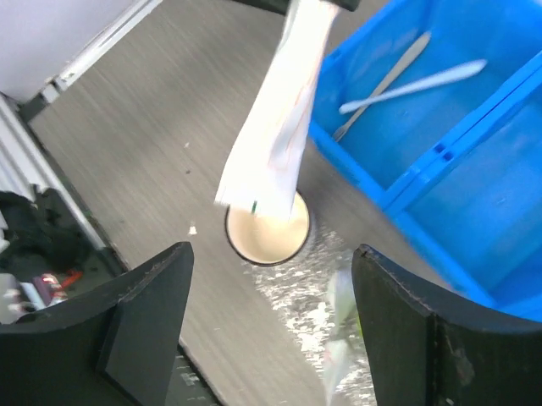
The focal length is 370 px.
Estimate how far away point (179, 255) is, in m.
0.131
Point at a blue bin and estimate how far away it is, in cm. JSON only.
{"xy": [499, 31], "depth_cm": 39.3}
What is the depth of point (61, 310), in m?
0.080
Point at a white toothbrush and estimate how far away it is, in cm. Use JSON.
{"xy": [467, 69], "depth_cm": 44.0}
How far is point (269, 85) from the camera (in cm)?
19.7
